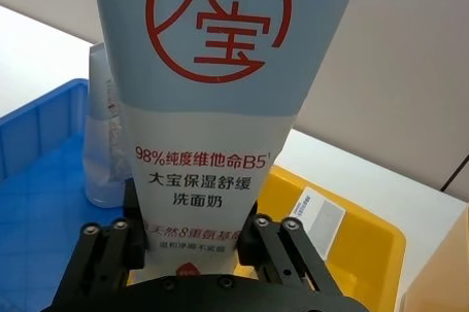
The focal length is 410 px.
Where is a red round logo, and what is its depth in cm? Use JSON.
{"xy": [232, 24], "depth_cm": 9.6}
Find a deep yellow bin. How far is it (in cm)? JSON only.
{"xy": [365, 261], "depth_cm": 36.8}
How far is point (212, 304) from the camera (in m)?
0.11
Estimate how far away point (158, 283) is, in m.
0.12
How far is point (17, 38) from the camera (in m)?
0.62
